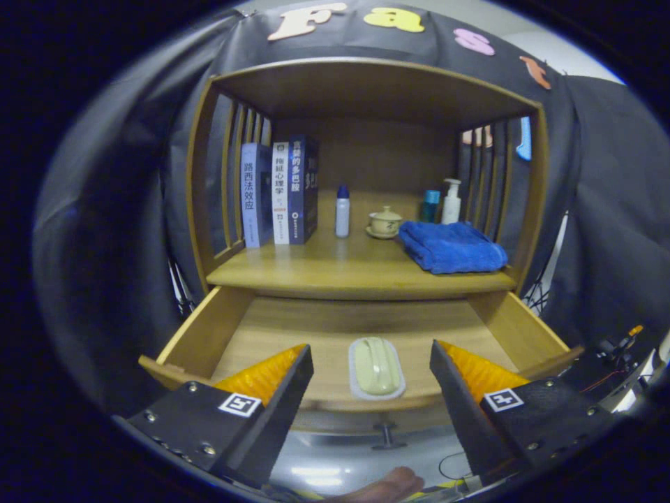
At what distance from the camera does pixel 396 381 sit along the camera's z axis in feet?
0.782

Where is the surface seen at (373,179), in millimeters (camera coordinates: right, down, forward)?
(99, -224, 586)

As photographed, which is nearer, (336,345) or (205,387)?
(205,387)

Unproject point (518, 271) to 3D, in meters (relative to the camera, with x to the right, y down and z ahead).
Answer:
(0.315, 0.037, 0.302)

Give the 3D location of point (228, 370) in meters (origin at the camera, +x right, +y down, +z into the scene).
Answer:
(-0.165, 0.193, 0.265)

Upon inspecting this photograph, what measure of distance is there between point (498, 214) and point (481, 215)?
0.242 feet

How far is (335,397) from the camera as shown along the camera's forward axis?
0.800ft

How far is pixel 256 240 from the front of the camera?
1.518 ft

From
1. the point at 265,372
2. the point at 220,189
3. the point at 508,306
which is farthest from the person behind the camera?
the point at 220,189

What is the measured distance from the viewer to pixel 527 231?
0.281 m

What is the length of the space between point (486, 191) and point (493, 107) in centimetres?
23.3

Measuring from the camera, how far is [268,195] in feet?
1.552

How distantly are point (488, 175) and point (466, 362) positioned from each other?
50.0 centimetres

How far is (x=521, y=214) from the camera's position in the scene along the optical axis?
0.630 meters

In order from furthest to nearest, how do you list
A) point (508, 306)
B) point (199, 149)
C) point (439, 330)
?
point (439, 330) > point (508, 306) > point (199, 149)

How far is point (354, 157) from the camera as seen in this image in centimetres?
56.5

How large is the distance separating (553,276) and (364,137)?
1.121 m

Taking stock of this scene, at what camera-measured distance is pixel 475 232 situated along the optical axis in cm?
40.8

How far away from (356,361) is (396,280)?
0.149 meters

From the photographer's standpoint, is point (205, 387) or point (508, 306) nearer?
point (205, 387)

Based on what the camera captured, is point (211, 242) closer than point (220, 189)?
Yes

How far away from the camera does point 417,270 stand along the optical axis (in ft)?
1.211

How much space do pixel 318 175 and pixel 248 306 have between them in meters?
0.405
